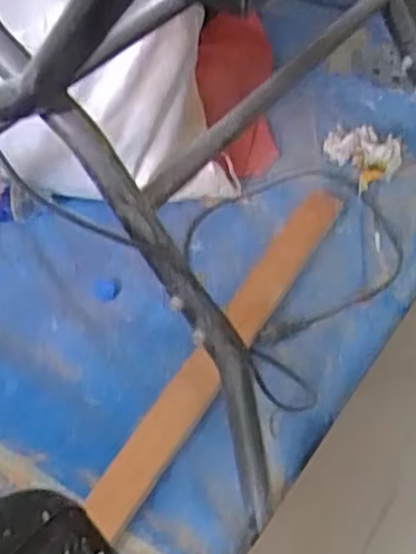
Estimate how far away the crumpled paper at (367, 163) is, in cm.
118.7
